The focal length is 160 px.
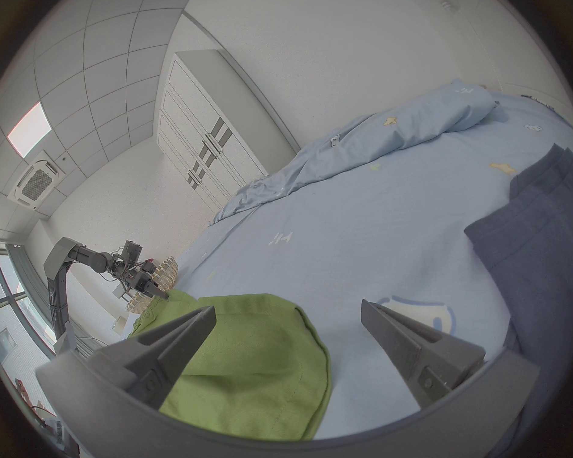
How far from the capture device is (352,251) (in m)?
0.154

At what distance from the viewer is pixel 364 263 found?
13.4cm

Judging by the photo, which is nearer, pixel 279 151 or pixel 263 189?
pixel 263 189

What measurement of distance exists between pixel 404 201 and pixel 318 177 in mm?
279

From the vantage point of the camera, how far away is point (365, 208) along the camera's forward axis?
0.650ft

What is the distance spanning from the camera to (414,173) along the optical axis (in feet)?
0.608

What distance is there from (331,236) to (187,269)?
1.853 feet

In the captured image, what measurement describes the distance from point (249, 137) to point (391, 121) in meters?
1.170

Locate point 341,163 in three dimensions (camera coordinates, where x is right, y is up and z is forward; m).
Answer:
(0.137, 0.162, 0.362)

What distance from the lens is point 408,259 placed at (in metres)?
0.107

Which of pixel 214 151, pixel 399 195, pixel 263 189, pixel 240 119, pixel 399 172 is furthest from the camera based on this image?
pixel 214 151

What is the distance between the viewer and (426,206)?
13.1 centimetres

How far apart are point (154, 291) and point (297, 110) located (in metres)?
1.601

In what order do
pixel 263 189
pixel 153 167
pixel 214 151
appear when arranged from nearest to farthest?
1. pixel 263 189
2. pixel 214 151
3. pixel 153 167

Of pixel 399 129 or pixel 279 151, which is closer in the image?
pixel 399 129

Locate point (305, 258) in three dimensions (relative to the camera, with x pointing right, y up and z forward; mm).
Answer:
(24, -37, 193)

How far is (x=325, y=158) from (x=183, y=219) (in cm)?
272.0

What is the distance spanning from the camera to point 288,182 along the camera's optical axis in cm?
49.2

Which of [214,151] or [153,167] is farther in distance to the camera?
[153,167]

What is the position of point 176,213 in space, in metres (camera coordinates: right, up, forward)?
(-1.860, 0.267, 2.308)

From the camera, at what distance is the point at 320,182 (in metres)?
0.405

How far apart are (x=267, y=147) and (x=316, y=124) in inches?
19.40

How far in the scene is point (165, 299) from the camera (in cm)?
33.7
